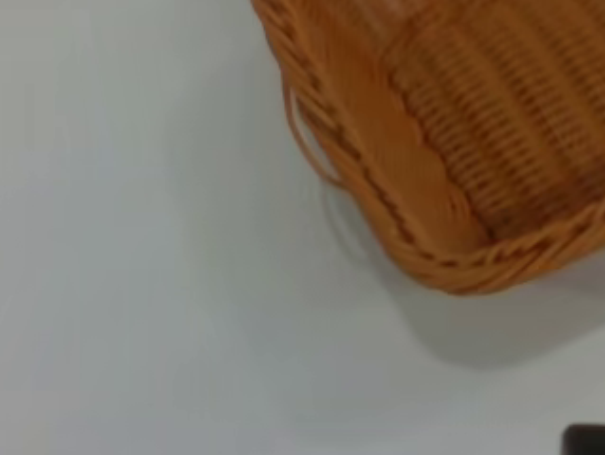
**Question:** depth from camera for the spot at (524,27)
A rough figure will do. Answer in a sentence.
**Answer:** The camera is separated from the spot at (524,27) by 50 cm.

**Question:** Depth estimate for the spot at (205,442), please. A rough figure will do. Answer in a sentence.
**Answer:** The depth of the spot at (205,442) is 48 cm.

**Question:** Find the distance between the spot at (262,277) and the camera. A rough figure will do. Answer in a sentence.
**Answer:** The distance between the lens and the spot at (262,277) is 50 cm.

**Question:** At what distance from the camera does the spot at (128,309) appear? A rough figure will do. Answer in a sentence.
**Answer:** The distance between the camera and the spot at (128,309) comes out to 51 cm.

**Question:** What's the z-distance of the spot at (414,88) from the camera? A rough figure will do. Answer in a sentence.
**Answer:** The estimated depth of the spot at (414,88) from the camera is 51 cm.

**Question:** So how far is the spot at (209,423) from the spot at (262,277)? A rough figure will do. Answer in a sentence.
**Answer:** The segment joining the spot at (209,423) and the spot at (262,277) has a length of 7 cm.

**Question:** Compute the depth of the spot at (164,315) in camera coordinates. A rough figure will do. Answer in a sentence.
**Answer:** The spot at (164,315) lies at roughly 51 cm from the camera.

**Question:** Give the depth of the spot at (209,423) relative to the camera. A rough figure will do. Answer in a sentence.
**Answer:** The spot at (209,423) is at a depth of 48 cm.

